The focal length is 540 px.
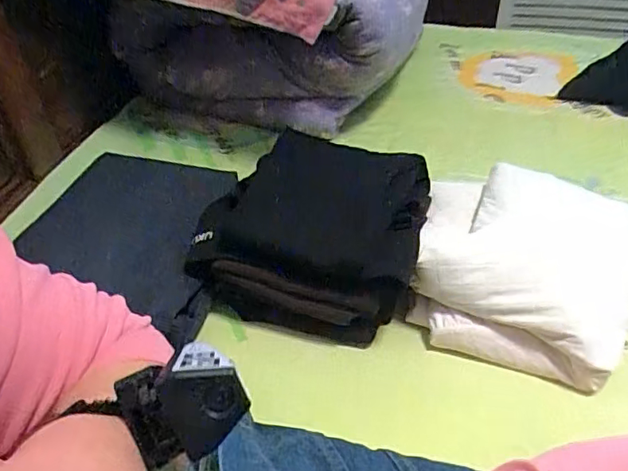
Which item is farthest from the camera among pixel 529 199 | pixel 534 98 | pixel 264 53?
pixel 534 98

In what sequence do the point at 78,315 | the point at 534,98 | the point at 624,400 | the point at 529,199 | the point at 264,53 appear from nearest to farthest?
1. the point at 78,315
2. the point at 624,400
3. the point at 529,199
4. the point at 264,53
5. the point at 534,98

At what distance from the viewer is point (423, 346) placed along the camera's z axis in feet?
2.147

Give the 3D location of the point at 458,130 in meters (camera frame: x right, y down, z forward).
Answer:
(0.271, -0.198, 1.008)

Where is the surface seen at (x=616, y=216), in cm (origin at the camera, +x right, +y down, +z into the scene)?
(38.8, -2.5, 68.9)

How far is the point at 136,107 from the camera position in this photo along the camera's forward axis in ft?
3.401

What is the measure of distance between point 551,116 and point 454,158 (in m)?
0.224

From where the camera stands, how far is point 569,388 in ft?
1.979

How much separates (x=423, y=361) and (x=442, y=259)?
5.05 inches

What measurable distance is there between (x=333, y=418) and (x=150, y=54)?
72.3 centimetres

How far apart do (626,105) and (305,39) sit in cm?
62.7

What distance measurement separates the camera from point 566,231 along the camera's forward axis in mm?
644

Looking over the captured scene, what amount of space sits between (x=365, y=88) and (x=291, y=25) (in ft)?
0.760

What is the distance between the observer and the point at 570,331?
1.895ft

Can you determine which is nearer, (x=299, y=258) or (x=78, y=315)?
(x=78, y=315)

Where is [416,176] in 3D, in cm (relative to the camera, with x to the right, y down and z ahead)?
(14.0, -8.1, 73.0)

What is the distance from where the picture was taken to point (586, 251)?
648 mm

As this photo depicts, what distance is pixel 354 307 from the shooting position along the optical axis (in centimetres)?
63.9

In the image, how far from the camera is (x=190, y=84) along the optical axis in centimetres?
96.7

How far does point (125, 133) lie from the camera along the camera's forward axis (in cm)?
100.2

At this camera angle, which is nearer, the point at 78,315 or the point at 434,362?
the point at 78,315

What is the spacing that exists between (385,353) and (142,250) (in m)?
0.357

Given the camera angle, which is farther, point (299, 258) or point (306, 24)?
point (306, 24)
